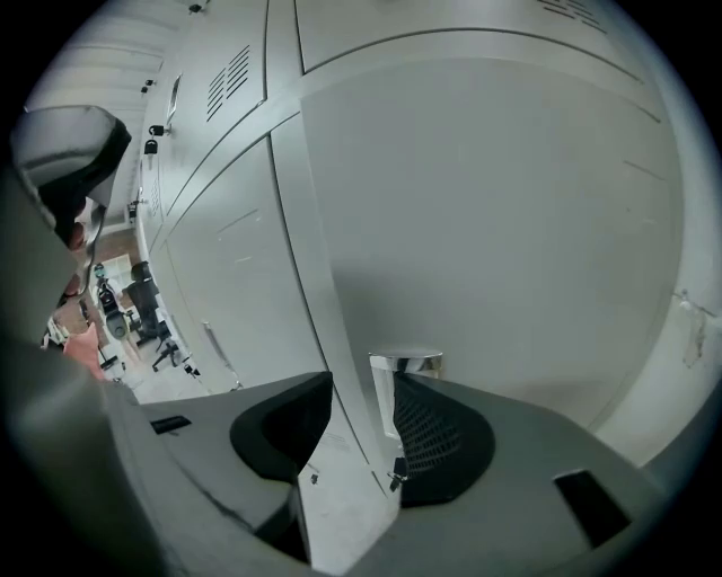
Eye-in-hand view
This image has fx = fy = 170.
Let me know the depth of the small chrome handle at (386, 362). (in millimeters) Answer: 112
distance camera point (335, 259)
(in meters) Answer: 0.094
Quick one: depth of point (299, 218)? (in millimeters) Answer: 92
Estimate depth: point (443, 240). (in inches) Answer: 3.0
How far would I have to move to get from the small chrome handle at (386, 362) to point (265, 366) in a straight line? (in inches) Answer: 5.6
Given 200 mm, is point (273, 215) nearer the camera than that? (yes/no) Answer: yes
